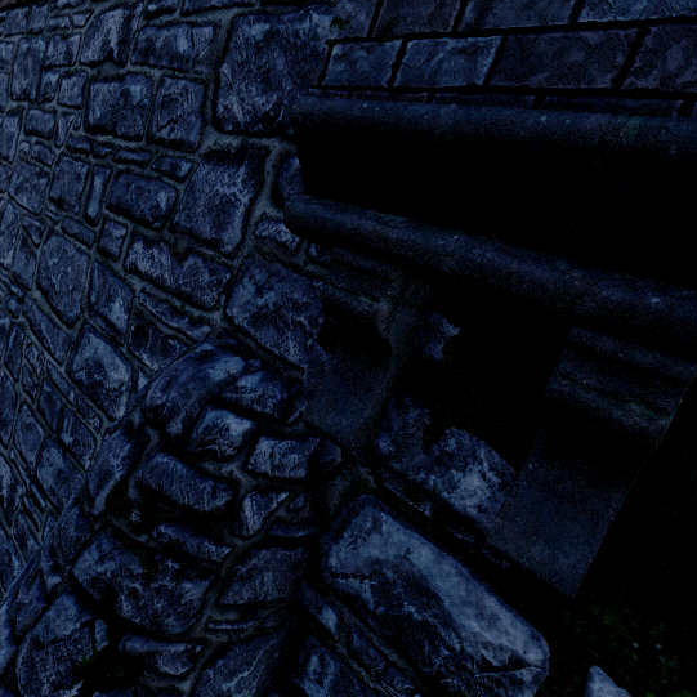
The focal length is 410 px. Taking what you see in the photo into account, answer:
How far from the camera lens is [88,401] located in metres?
3.92

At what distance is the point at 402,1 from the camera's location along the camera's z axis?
161cm

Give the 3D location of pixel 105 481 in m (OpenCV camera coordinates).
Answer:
(-1.28, 0.71, 2.22)

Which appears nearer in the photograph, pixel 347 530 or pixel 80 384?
pixel 347 530

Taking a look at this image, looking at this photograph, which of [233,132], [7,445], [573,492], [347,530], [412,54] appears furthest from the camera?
[7,445]

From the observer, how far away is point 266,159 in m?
2.75

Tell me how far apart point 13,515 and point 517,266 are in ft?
19.4

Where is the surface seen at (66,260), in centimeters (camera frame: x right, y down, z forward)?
(-290, -89, 449)

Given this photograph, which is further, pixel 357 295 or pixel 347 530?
pixel 347 530

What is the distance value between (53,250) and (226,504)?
4152 mm

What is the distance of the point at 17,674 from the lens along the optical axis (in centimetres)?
198

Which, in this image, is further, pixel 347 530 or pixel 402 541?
pixel 347 530

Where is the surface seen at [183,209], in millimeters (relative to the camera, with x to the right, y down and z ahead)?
(-1243, -1049, 3269)

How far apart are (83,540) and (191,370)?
99cm

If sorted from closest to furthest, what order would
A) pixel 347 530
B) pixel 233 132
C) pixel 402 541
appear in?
pixel 402 541
pixel 347 530
pixel 233 132

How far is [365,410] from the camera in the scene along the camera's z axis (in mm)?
1859

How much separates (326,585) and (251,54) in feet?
11.1

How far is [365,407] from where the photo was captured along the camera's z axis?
1.86m

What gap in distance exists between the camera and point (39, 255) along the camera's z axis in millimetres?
4955

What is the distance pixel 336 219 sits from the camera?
1740 mm

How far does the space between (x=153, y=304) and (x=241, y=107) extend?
1.60 m

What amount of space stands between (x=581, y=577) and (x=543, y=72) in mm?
1580

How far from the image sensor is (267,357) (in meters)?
2.56
